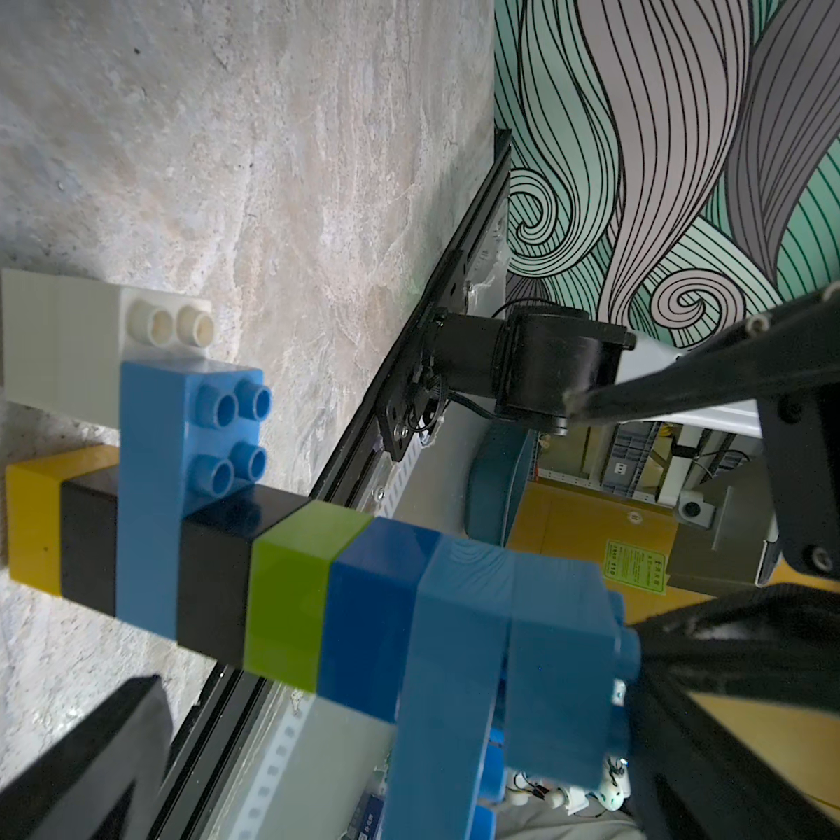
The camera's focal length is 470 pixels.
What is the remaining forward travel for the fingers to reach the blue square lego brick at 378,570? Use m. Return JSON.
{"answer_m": 0.012}
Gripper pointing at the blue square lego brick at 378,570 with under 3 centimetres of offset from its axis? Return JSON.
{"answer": true}
